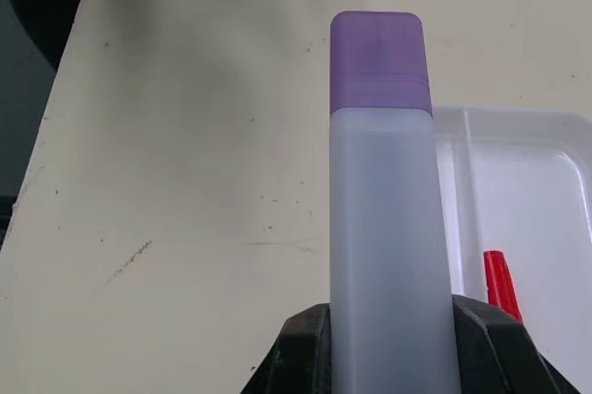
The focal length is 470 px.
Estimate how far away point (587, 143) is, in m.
0.181
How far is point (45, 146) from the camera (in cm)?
17.1
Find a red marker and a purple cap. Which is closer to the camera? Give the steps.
Red marker: at (500, 278), depth: about 14.9 cm
Purple cap: at (379, 69), depth: about 10.8 cm
Comparison: 10.8 < 14.9
Answer: purple cap
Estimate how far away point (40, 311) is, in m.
0.148
